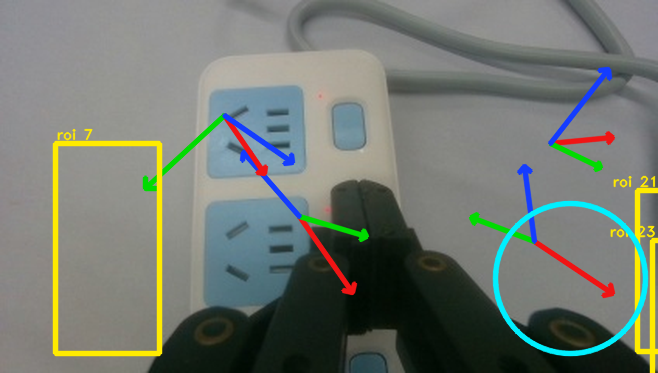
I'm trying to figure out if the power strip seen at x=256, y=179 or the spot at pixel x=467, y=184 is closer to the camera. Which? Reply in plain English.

Between the power strip seen at x=256, y=179 and the spot at pixel x=467, y=184, the lens is nearest to the power strip seen at x=256, y=179.

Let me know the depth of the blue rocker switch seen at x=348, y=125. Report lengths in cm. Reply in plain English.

The camera is separated from the blue rocker switch seen at x=348, y=125 by 12.1 cm.

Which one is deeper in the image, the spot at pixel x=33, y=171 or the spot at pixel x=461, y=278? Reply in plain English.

Between the spot at pixel x=461, y=278 and the spot at pixel x=33, y=171, the one lying at greater depth is the spot at pixel x=33, y=171.

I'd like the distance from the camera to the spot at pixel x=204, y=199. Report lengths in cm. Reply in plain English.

The z-distance from the camera to the spot at pixel x=204, y=199 is 11.3 cm.

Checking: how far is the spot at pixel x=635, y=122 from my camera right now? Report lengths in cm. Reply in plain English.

The spot at pixel x=635, y=122 lies at roughly 15.3 cm from the camera.

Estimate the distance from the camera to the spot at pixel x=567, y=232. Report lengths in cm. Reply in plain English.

The camera is separated from the spot at pixel x=567, y=232 by 14.1 cm.

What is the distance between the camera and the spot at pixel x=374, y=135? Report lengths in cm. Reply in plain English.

The spot at pixel x=374, y=135 appears at a camera distance of 12.0 cm.

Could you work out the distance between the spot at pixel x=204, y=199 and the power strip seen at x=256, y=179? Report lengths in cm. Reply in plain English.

The vector from the spot at pixel x=204, y=199 to the power strip seen at x=256, y=179 has a length of 1.9 cm.

